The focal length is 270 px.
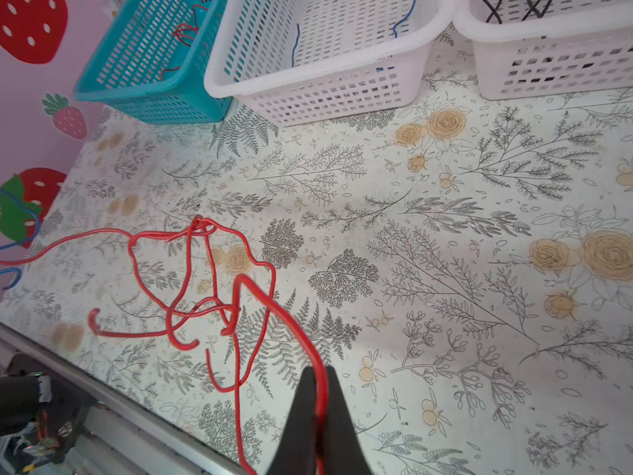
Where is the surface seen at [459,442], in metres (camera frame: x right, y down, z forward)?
(0.111, 0.148, 0.208)

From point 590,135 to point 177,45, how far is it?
685 millimetres

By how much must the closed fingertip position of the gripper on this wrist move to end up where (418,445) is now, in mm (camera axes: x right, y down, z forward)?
(82, 108, 121)

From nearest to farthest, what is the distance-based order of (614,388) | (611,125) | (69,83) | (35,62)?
(614,388), (611,125), (35,62), (69,83)

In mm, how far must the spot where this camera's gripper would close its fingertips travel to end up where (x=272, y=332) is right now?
207

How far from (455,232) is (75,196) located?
672mm

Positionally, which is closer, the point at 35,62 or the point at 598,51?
the point at 598,51

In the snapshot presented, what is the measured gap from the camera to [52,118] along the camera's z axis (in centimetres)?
58.2

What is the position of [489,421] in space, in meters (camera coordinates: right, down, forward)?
(0.132, 0.132, 0.205)

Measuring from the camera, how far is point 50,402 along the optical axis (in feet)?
1.19

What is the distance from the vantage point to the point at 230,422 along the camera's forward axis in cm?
27.8

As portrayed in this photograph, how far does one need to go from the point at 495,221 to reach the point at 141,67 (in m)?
0.63

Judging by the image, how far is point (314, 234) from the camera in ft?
1.02

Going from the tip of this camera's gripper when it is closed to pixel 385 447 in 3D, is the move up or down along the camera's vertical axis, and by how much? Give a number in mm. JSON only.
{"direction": "down", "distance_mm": 115}

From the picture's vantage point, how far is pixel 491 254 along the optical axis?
0.24 meters

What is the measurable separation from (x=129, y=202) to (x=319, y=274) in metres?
0.38

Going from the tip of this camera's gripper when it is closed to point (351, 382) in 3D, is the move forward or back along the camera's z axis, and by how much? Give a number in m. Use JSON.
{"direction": "forward", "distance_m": 0.152}

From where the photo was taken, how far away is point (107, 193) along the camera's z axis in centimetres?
49.1

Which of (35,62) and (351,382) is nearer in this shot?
(351,382)

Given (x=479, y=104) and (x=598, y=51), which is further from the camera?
(x=479, y=104)

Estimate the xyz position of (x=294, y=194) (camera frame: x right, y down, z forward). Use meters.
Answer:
(-0.028, -0.052, 0.339)

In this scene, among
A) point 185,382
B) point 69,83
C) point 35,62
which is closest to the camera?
point 185,382

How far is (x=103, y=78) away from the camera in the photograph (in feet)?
1.49

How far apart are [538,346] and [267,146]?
0.36 m

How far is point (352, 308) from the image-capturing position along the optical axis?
26.8 centimetres

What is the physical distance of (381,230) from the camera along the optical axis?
0.926 ft

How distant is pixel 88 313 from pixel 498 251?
54.4cm
